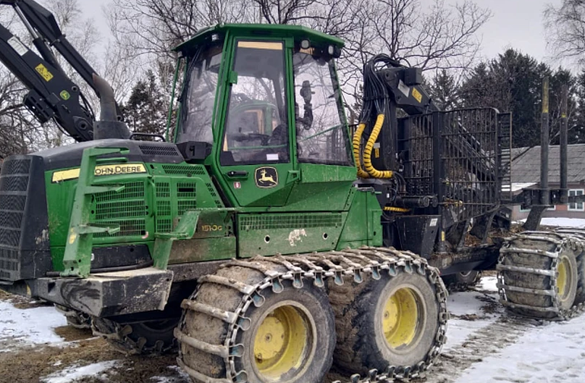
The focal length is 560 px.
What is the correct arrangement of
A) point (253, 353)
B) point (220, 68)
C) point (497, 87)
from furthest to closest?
point (497, 87) > point (220, 68) > point (253, 353)

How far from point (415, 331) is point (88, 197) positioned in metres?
3.48

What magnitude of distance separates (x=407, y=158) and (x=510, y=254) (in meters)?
1.96

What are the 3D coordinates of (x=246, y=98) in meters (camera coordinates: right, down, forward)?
(-0.42, -0.85, 5.06)

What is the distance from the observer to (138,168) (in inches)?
176

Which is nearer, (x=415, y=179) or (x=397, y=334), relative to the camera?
(x=397, y=334)

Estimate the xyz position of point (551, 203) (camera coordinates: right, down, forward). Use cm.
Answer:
(411, 20, 893)

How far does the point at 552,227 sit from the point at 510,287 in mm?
4539

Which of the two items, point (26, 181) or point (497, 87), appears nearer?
point (26, 181)

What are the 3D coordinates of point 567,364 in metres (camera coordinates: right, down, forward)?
(2.87, 1.81, 5.85)

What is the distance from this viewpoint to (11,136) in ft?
57.5

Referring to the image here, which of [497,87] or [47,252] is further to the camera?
[497,87]

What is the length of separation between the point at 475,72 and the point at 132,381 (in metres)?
18.7

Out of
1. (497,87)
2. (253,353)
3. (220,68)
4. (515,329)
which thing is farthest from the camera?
(497,87)

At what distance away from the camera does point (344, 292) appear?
16.7 ft

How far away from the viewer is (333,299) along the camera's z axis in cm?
513

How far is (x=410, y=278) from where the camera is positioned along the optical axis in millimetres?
5543

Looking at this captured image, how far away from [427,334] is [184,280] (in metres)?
2.55

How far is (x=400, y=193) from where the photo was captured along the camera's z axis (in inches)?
308

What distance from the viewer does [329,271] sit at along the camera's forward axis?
483 cm

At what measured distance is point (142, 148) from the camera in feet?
15.3

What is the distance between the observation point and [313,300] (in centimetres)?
469

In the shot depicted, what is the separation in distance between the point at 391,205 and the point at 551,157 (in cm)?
2560
